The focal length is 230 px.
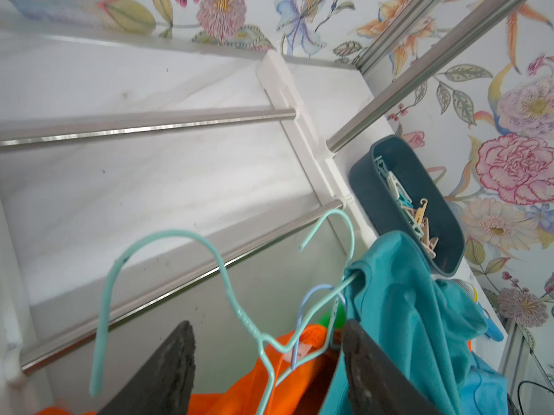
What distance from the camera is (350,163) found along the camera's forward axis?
0.470 m

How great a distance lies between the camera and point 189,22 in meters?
0.366

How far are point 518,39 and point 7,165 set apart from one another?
0.823 meters

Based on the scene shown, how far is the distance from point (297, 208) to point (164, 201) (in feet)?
0.604

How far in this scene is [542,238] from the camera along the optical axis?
524mm

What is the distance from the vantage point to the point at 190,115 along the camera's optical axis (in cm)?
31.2

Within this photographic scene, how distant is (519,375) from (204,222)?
28.37 inches

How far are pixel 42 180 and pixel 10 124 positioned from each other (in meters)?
0.059

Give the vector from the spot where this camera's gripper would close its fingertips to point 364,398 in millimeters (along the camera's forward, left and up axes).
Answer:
(-16, -32, -12)

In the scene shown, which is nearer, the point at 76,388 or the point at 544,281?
the point at 76,388

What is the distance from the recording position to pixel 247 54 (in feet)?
1.420

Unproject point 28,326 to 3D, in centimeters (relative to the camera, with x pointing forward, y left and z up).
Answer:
(16.7, 18.4, -8.2)

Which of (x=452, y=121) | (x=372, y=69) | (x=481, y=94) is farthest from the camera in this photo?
(x=372, y=69)

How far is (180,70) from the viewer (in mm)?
331

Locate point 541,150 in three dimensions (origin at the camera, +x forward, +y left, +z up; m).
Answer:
(0.492, -0.541, 0.110)

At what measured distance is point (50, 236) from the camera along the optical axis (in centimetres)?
19.7

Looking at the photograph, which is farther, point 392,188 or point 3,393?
point 392,188

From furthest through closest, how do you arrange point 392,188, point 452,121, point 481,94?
point 452,121
point 481,94
point 392,188

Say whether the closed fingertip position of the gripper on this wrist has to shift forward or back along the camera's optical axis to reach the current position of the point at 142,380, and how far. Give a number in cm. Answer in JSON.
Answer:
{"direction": "back", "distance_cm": 3.1}

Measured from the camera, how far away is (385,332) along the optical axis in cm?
20.2

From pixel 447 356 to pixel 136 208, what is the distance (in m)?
0.319

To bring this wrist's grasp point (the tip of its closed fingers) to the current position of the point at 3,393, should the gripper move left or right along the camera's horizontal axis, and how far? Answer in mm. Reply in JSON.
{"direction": "left", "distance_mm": 158}

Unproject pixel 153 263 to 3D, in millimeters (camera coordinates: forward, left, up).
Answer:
(232, 124, -53)

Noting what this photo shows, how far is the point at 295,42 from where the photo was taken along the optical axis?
0.523 m

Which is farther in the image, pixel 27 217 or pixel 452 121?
pixel 452 121

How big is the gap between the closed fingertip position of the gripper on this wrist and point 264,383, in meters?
0.058

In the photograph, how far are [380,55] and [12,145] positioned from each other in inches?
30.81
